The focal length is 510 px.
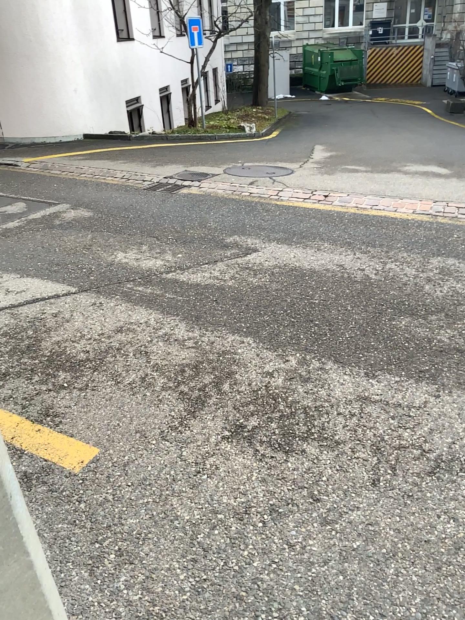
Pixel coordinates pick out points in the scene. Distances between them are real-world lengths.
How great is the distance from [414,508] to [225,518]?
0.71 m

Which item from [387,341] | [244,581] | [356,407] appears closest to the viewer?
[244,581]

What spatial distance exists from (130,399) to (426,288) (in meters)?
2.27

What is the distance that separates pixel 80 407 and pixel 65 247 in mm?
2350

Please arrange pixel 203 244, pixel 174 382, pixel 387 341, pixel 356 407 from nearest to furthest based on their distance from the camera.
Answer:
1. pixel 356 407
2. pixel 174 382
3. pixel 387 341
4. pixel 203 244

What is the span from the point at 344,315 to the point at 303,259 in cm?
97

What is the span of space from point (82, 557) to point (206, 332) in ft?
5.26

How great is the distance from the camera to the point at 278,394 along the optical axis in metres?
2.60

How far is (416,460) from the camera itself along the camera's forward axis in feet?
7.12

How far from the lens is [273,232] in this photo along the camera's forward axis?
4.77 meters

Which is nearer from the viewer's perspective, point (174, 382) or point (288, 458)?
point (288, 458)

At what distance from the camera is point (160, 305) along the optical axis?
3.51 metres

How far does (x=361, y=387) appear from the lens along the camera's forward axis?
2.64 metres

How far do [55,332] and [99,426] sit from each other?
1.02m

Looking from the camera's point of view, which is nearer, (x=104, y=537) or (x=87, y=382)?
(x=104, y=537)

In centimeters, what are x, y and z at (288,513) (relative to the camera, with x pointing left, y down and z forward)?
(-21, 79, 194)

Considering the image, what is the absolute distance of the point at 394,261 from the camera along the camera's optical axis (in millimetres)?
4121

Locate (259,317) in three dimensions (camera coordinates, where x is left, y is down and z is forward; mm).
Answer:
(-179, 91, 3334)

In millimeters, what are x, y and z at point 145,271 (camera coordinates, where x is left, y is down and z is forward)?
(675, -251, 4035)

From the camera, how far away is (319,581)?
1.70 m

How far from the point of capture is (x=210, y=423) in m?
2.41

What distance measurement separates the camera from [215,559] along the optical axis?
177 cm
